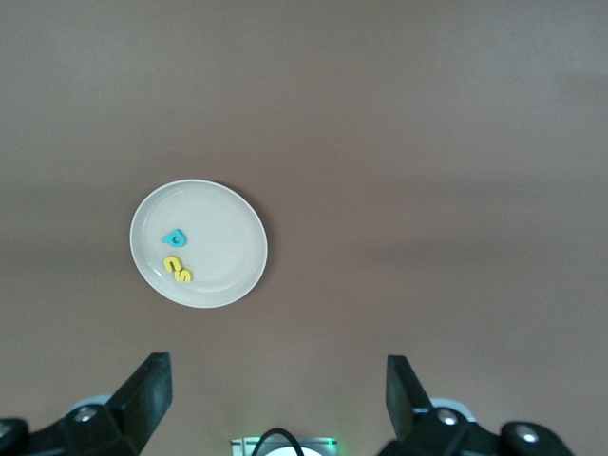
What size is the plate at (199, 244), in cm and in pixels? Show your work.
Real size: about 19.8 cm
Edges: (130, 243), (267, 243)
Apparent size = 267 - 130 = 137 px
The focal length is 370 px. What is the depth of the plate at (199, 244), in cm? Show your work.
Distance = focal length * real size / apparent size = 370 * 19.8 / 137 = 53.5 cm
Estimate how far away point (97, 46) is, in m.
0.468
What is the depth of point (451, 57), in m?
0.475
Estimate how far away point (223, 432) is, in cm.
67.1
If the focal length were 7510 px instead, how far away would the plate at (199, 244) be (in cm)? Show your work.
Distance = focal length * real size / apparent size = 7510 * 19.8 / 137 = 1085.4 cm
